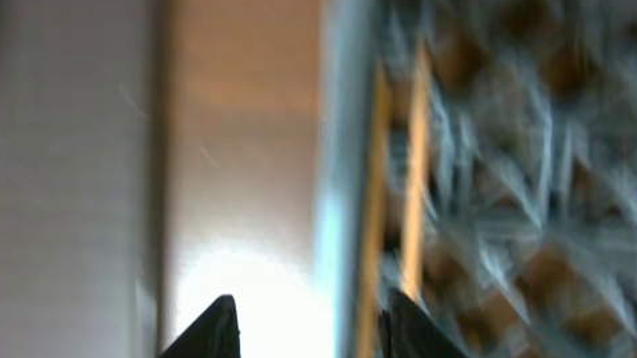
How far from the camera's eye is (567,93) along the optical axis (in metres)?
0.218

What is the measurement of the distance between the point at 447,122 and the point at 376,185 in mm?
49

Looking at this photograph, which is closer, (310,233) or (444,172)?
(444,172)

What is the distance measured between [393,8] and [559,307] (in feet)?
0.604

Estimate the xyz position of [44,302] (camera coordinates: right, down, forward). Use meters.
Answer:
(-0.171, 0.077, 0.265)

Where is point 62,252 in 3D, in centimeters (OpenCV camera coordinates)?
(-15.7, 4.5, 26.0)

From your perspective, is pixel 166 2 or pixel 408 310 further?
pixel 166 2

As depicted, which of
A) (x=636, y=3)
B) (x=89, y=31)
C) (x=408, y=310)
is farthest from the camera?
(x=89, y=31)

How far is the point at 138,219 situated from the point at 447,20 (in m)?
0.204

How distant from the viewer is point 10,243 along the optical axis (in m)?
0.262

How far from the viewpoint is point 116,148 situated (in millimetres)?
250

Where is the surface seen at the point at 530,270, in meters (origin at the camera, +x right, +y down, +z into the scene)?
(0.115, 0.049, 0.240)

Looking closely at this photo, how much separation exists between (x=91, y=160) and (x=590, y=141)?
0.890 ft

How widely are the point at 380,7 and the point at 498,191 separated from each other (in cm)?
11.3

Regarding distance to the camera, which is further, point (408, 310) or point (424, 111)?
point (424, 111)

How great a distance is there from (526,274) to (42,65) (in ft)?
0.981

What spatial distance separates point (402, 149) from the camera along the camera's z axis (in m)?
0.228

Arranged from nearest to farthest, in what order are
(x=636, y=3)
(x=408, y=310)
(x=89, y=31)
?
(x=408, y=310) < (x=636, y=3) < (x=89, y=31)

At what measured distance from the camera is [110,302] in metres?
0.262

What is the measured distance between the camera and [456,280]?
242 mm

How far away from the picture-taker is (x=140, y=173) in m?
0.250

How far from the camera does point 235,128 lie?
24.5 cm

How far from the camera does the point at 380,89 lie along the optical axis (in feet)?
0.751
